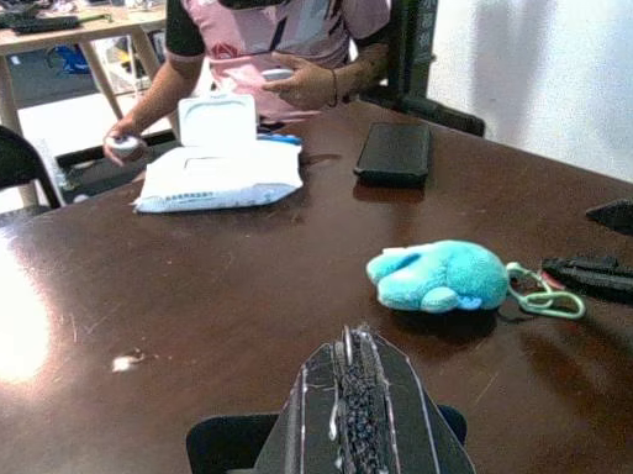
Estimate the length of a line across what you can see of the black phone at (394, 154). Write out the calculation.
Real size ≈ 7.2 cm
Edge pixels: (361, 152), (428, 156)
Apparent size = √((428 - 361)² + (156 - 152)²) = 67 px
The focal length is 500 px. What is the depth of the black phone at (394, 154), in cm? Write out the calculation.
Distance = focal length · real size / apparent size = 500 · 7.2 / 67 = 53.7 cm
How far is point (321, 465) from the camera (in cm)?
6.5
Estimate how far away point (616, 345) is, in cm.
33.0
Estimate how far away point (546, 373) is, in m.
0.314
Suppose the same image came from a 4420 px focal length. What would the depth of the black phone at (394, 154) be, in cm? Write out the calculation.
Distance = focal length · real size / apparent size = 4420 · 7.2 / 67 = 475.0 cm
